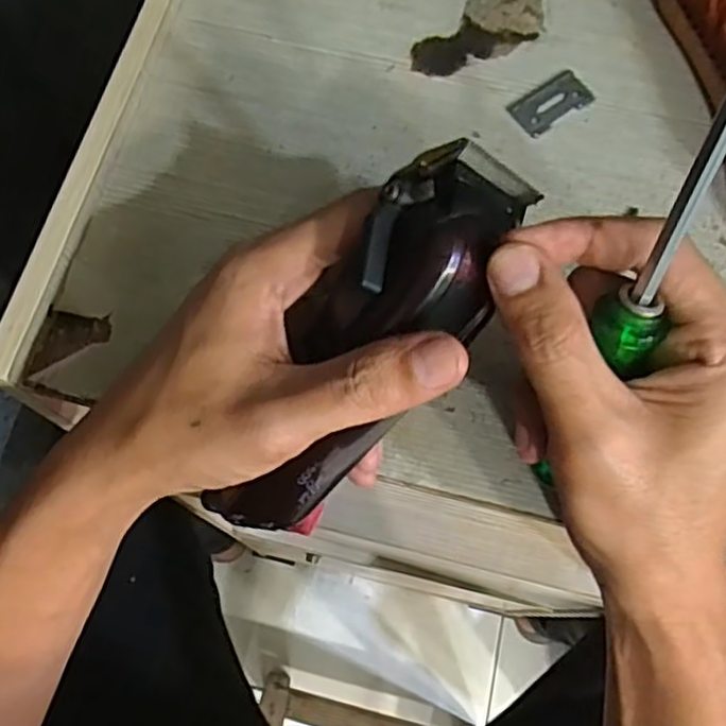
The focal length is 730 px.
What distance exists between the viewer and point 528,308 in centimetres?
22.8

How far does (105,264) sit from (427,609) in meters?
0.920

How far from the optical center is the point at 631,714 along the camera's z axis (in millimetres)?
271

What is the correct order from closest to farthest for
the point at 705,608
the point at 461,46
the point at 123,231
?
1. the point at 705,608
2. the point at 123,231
3. the point at 461,46

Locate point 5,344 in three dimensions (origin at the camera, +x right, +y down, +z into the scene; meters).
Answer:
(-0.150, -0.008, 0.309)

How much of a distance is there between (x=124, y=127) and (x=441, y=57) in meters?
0.161

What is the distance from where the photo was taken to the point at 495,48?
1.231 feet

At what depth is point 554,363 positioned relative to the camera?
22.4cm

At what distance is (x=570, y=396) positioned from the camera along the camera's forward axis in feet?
0.736

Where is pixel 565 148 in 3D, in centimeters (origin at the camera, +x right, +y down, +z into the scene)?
(9.8, -10.5, 35.6)

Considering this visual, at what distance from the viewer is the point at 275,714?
835 mm

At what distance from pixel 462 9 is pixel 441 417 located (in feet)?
0.722

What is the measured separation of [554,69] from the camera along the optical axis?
370 millimetres

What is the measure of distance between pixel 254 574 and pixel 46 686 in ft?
2.738

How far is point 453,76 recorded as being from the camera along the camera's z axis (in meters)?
0.369

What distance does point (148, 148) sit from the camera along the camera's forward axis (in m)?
0.353

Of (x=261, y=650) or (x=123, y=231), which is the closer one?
(x=123, y=231)

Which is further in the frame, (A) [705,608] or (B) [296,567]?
(B) [296,567]

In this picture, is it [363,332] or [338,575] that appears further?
[338,575]

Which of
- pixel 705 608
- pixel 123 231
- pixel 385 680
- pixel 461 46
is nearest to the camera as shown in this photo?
pixel 705 608

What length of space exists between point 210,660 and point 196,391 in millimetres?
440

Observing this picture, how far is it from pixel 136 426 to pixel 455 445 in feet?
0.432

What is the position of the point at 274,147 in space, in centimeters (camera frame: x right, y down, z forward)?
(-4.3, -10.5, 35.5)
